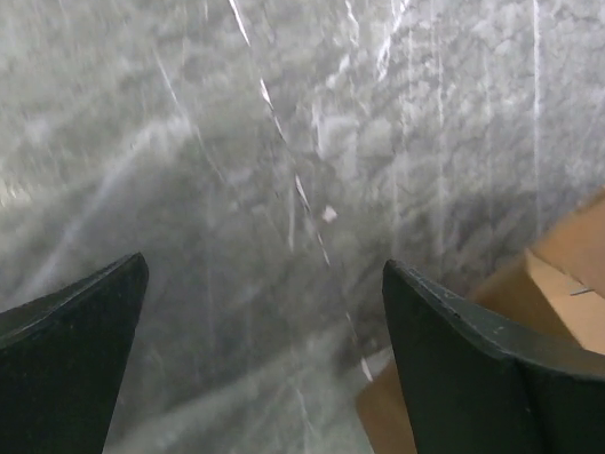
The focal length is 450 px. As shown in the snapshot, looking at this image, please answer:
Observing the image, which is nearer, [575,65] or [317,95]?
[317,95]

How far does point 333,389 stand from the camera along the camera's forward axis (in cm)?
19.1

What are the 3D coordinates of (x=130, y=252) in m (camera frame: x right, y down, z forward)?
(-0.059, 0.009, 0.150)

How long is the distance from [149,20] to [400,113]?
0.116 m

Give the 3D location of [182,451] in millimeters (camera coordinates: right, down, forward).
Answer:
(-43, 81, 160)

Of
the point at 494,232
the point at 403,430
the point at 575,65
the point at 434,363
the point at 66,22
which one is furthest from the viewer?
the point at 575,65

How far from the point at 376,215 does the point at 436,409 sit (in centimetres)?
11.1

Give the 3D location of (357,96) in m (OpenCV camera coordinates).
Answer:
(0.024, -0.057, 0.196)

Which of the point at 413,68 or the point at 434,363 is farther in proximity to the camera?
the point at 413,68

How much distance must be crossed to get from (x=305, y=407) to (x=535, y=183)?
0.178 metres

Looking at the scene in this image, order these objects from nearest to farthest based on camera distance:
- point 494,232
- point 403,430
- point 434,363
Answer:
point 434,363, point 403,430, point 494,232

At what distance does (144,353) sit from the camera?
0.502ft

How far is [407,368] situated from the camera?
122 mm

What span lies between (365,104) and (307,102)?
3.0 cm

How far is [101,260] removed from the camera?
0.146 m

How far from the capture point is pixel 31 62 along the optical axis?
13.4 cm

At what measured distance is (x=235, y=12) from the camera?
0.549 ft

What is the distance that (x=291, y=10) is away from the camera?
0.587ft

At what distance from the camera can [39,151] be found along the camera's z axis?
0.136 m

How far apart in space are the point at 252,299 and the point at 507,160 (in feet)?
0.527

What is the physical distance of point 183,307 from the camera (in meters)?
0.160

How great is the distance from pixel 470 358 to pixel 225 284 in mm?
103

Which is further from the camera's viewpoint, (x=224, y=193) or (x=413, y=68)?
(x=413, y=68)
